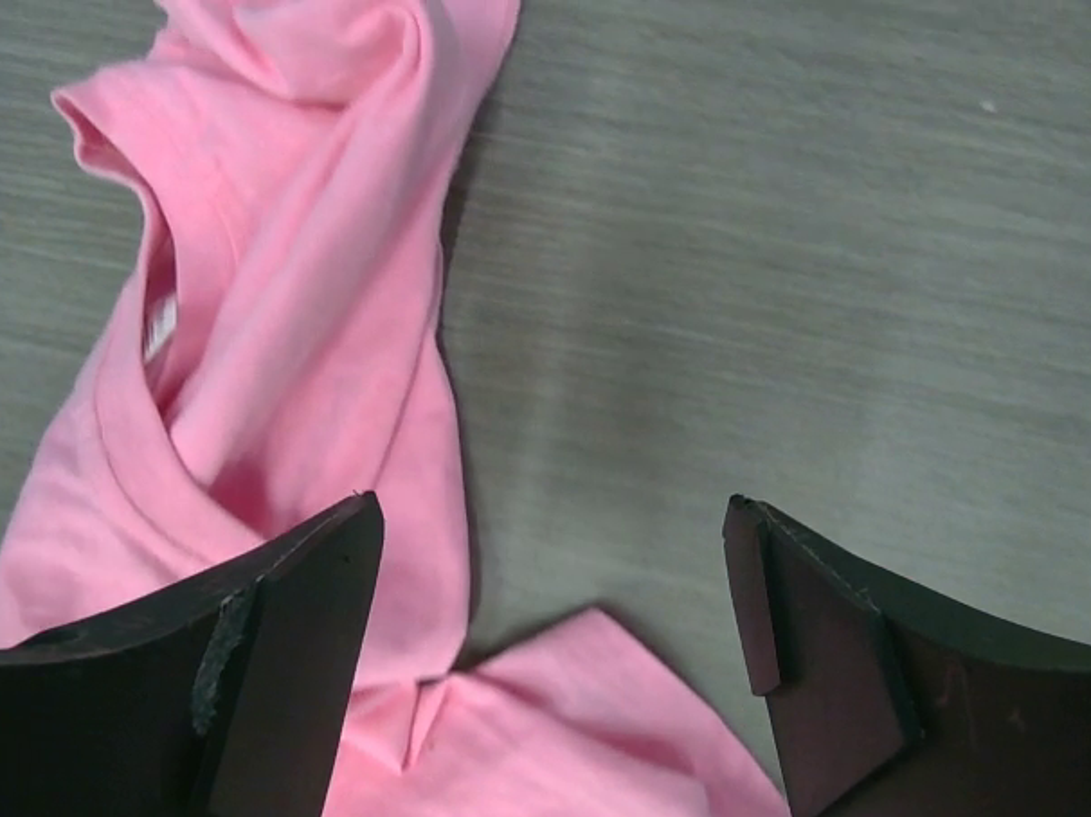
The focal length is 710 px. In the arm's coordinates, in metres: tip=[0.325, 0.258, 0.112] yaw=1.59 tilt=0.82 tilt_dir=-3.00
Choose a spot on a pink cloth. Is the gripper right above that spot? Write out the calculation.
Pink cloth: at (261, 382)
Spot straight below the gripper: (593, 468)
Error right in the picture ≈ -0.092 m
Error up in the picture ≈ 0.028 m
Picture right, in the arm's axes = (cos(yaw), sin(yaw)) = (cos(1.59), sin(1.59)) = (-0.019, 1.000)
Picture up, in the arm's axes = (-sin(yaw), cos(yaw)) = (-1.000, -0.019)
Move = error right · picture right + error up · picture up = -0.092 · (-0.019, 1.000) + 0.028 · (-1.000, -0.019) = (-0.026, -0.093) m
Goal = tip + move = (0.325, 0.258) + (-0.026, -0.093) = (0.299, 0.165) m
Length of the move = √((-0.026)² + (-0.093)²) = 0.097 m
Lined up (within 0.02 m)? 0.097 ≥ 0.02, so no
